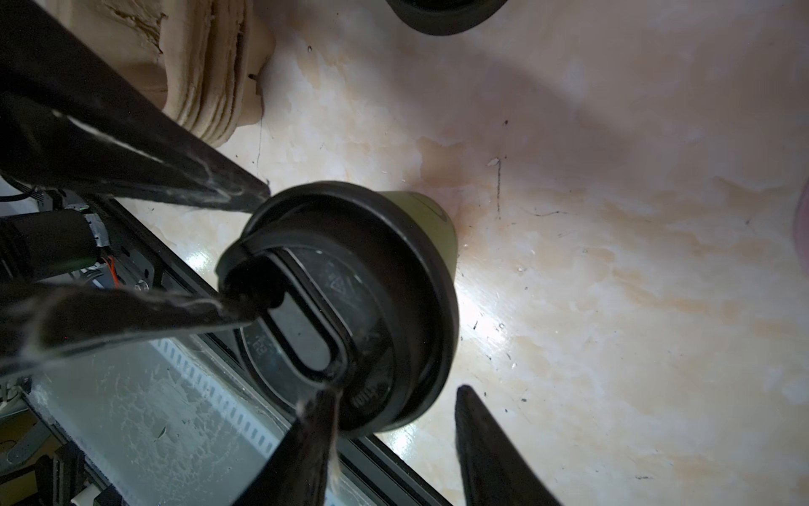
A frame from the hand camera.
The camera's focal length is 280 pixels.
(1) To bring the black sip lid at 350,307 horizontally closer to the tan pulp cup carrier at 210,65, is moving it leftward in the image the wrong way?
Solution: no
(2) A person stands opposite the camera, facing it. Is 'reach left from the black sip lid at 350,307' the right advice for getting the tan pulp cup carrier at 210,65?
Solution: no
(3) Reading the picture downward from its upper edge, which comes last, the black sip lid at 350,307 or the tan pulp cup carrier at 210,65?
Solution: the black sip lid
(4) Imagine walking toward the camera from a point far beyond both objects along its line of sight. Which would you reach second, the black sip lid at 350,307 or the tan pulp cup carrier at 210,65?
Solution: the black sip lid
